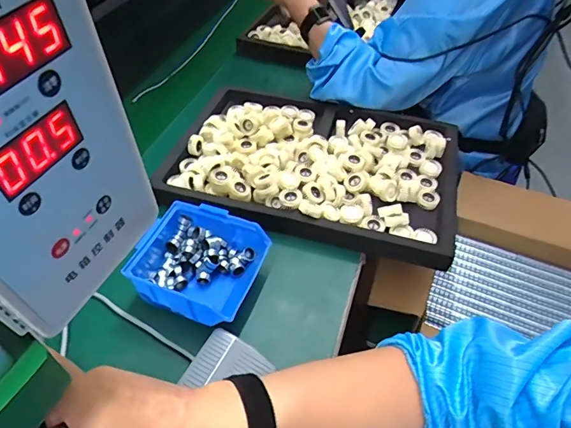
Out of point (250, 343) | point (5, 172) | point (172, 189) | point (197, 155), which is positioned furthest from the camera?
point (197, 155)

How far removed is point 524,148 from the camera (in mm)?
922

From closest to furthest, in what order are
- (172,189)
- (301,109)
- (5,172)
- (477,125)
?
1. (5,172)
2. (172,189)
3. (301,109)
4. (477,125)

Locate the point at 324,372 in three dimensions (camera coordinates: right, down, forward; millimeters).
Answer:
(31, 125, 332)

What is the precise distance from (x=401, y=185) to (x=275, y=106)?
0.276 meters

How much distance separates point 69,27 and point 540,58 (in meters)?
0.862

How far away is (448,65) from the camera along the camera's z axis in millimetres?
714

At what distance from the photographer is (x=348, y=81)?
0.727m

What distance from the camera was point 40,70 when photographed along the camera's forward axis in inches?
5.92

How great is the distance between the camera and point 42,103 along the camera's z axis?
0.155m

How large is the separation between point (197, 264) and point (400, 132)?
399 mm

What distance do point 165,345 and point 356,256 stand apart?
26.6 cm

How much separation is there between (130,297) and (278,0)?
57.9 centimetres

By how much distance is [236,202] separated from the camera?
1.920 feet

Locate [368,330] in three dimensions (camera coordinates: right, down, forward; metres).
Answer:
(0.145, 0.202, 0.733)

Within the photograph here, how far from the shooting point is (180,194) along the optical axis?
1.939 ft

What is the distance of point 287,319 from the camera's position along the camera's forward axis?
0.502 m

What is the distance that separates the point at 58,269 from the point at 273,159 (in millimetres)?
466

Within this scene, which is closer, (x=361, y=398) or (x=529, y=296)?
(x=361, y=398)

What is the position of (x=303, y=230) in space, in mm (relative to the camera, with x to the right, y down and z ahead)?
(25, 22, 571)

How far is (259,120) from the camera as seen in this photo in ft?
2.249

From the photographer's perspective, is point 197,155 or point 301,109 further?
point 301,109

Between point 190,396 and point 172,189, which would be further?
point 172,189
